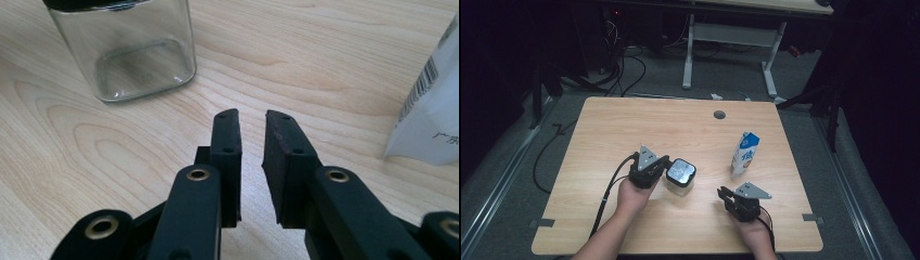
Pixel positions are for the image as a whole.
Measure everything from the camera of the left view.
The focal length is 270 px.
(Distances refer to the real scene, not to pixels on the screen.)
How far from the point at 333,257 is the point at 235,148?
0.118 ft

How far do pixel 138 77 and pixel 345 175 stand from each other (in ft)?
0.44

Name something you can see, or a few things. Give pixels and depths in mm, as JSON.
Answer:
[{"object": "jar", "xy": [127, 43], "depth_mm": 145}, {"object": "carton", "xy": [453, 99], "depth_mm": 115}]

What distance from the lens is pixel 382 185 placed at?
0.14 meters

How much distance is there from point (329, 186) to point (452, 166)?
0.402 feet

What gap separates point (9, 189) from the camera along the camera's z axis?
0.465 feet

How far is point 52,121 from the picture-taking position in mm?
171

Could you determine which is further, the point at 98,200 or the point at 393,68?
the point at 393,68

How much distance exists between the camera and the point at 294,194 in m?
0.08

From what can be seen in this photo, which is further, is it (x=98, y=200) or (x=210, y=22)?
(x=210, y=22)

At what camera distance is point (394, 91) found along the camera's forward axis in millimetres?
181

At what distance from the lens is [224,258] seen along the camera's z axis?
118 millimetres

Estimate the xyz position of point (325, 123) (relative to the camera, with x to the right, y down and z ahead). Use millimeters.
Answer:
(58, -4, 165)

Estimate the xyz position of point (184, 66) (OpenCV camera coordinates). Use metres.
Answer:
(-0.029, -0.041, 0.174)

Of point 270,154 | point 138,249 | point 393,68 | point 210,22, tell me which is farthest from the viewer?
point 210,22

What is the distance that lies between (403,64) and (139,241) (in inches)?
8.47

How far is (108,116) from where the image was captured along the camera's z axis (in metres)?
0.17

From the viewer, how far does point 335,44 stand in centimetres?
21.7
